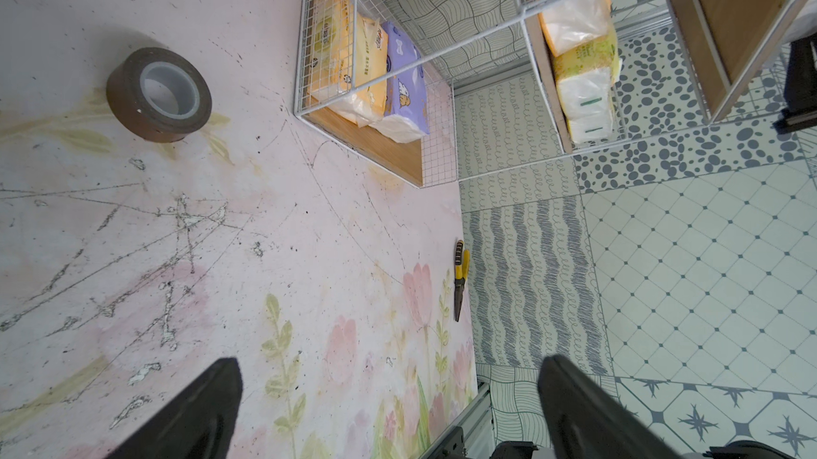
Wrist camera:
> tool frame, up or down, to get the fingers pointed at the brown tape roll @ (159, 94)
Up
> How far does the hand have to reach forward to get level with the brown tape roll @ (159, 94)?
17.1 cm
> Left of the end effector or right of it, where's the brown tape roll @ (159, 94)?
Left
